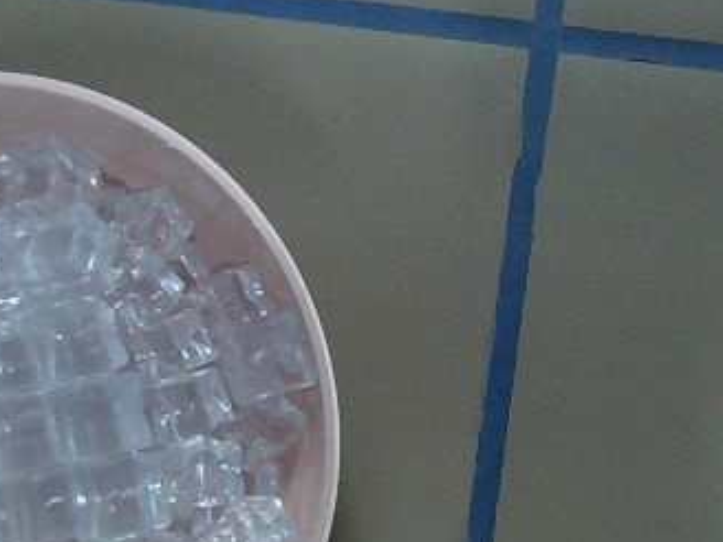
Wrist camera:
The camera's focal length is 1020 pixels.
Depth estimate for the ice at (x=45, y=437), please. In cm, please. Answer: about 32.0 centimeters
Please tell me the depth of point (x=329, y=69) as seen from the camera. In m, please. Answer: about 0.377 meters
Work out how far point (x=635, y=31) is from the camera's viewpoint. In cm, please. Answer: about 36.5 centimeters
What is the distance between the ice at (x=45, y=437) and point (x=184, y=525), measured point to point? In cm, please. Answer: about 5.0 centimeters
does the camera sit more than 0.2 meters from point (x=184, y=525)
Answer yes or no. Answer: yes
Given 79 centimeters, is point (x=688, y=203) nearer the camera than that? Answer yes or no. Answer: yes
